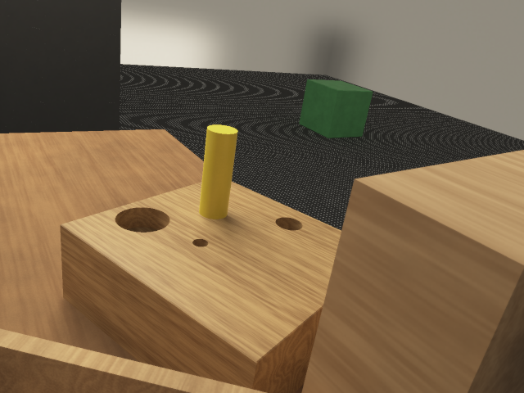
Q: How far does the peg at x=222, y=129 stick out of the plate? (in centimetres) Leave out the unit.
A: 5.9
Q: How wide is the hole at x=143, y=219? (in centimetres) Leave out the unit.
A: 3.4
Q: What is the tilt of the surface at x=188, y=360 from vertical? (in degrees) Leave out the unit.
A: 0
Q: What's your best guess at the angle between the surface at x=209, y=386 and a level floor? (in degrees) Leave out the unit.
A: 0
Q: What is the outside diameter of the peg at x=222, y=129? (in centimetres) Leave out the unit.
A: 1.9
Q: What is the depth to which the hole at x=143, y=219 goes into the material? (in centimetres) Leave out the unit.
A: 1.5
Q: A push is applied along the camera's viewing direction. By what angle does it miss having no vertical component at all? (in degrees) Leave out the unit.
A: 24
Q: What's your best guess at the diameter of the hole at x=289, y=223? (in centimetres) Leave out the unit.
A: 1.9
